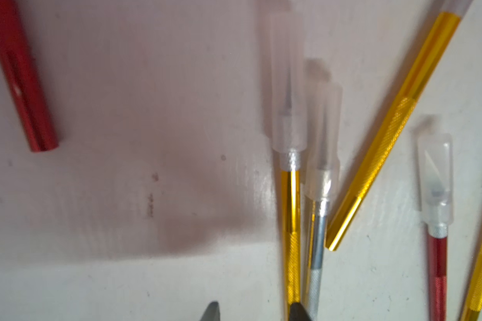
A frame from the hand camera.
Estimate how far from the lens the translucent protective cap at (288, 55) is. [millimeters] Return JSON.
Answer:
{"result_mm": 87}
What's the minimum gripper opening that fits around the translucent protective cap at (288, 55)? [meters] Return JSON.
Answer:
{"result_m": 0.011}
